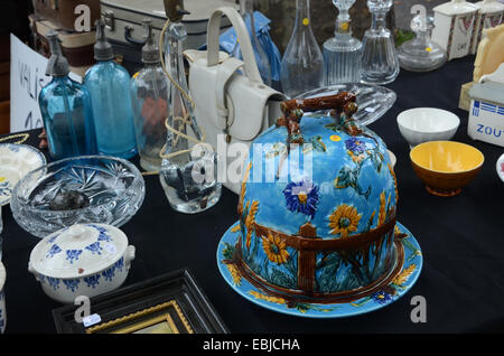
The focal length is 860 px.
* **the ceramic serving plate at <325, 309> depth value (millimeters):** 1224
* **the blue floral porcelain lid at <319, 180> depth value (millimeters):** 1197
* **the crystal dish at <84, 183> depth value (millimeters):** 1547
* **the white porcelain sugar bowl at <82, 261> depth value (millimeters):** 1240
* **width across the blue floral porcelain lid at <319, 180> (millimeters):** 215
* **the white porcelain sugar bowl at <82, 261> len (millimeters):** 154
